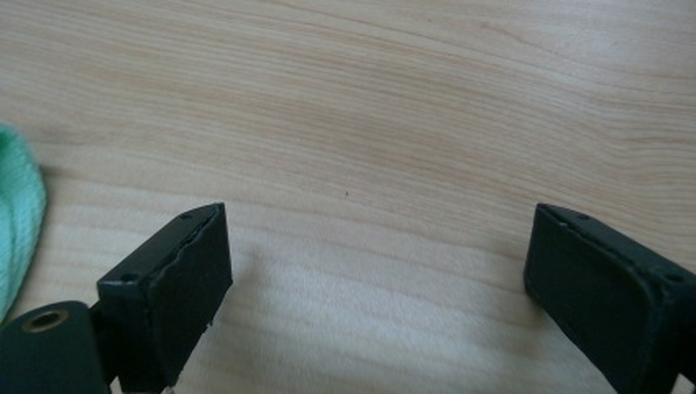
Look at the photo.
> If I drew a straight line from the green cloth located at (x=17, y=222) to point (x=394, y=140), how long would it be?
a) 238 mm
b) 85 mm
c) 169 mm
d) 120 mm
d
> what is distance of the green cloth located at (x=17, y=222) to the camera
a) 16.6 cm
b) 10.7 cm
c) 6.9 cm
b
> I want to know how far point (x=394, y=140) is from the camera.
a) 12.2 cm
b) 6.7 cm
a
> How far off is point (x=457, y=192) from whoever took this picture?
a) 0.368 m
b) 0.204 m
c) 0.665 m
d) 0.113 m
d
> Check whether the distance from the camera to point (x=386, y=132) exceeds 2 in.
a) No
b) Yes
b
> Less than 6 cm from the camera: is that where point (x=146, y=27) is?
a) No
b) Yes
a
